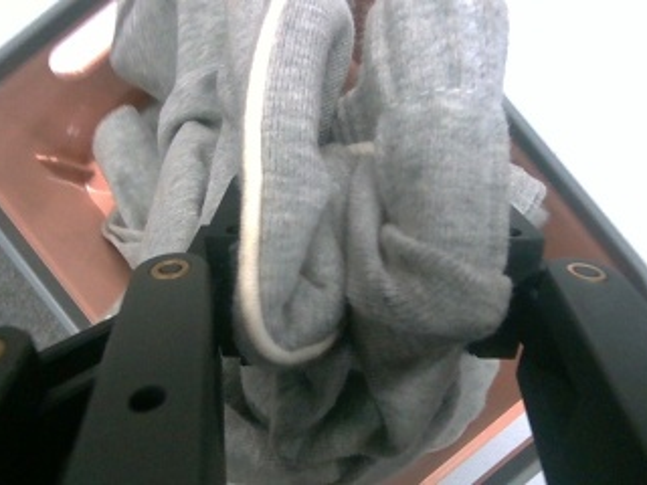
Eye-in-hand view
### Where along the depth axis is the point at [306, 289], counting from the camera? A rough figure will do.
0.09 m

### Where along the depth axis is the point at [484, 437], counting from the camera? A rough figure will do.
0.21 m

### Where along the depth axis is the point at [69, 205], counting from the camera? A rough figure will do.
0.24 m

